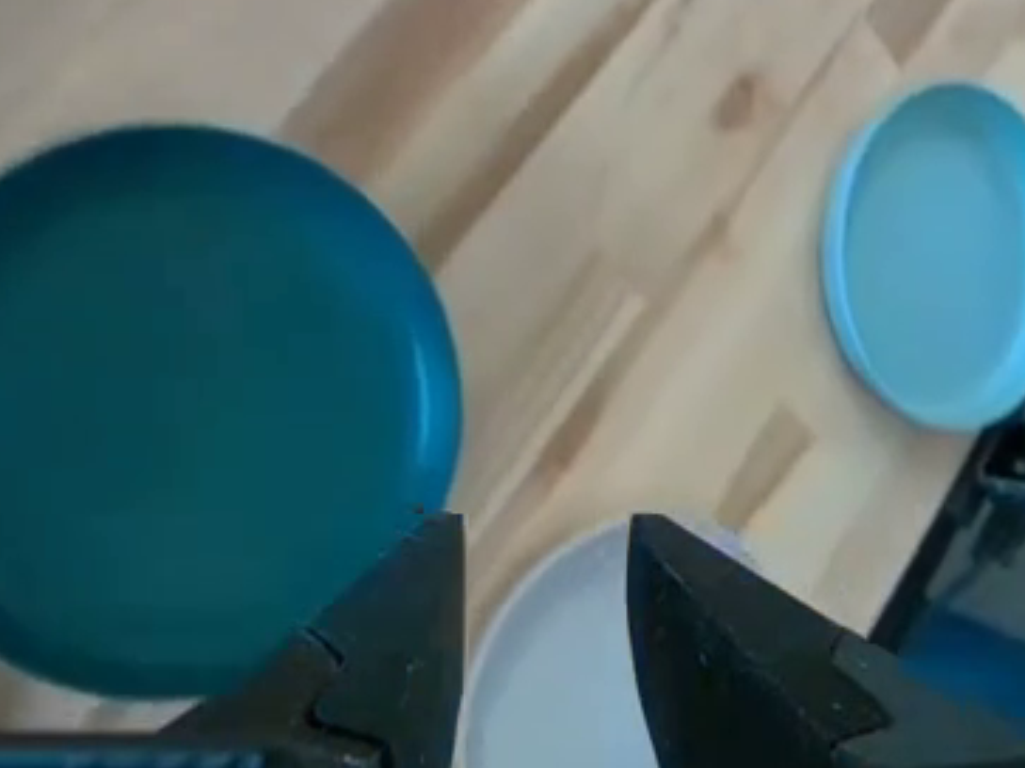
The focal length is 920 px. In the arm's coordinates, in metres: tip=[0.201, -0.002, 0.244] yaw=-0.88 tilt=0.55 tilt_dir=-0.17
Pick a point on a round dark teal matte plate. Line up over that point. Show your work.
Round dark teal matte plate: at (165, 391)
Going straight down, the gripper lands at: (214, 450)
Gap right in the picture ≈ -0.018 m
Gap up in the picture ≈ 0.022 m
Picture right, in the arm's axes = (cos(yaw), sin(yaw)) = (cos(-0.88), sin(-0.88)) = (0.637, -0.771)
Picture up, in the arm's axes = (-sin(yaw), cos(yaw)) = (0.771, 0.637)
Move = gap right × picture right + gap up × picture up = -0.018 × (0.637, -0.771) + 0.022 × (0.771, 0.637) = (0.005, 0.028) m
Target = tip + move = (0.201, -0.002) + (0.005, 0.028) = (0.206, 0.026) m
Length of the move = √(0.005² + 0.028²) = 0.028 m
Lined up already (within 0.02 m)? 0.028 ≥ 0.02, so no
